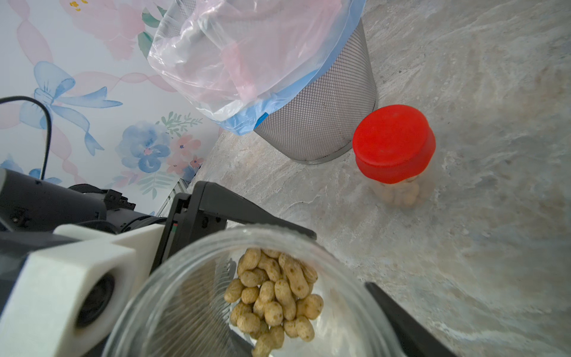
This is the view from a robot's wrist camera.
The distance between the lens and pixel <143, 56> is 20 inches.
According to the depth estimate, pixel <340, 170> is 14 inches from the camera.
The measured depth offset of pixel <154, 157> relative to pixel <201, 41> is 18 inches.
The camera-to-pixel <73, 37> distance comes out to 17 inches.
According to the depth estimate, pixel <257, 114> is 9 inches from the camera.
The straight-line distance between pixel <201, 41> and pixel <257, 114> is 3 inches.
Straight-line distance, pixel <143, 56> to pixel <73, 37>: 5 inches.
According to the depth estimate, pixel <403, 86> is 13 inches from the camera.
